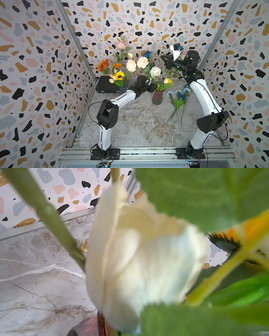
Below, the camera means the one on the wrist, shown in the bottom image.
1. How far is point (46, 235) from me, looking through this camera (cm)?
About 34.4cm.
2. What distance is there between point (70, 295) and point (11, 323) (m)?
About 0.113m, straight-line.
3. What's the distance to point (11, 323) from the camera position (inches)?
The depth is 8.3in.
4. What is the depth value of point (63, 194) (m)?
About 0.397m.
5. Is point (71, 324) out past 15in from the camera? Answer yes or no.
No
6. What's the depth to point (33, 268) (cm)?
I'd say 28.0cm.
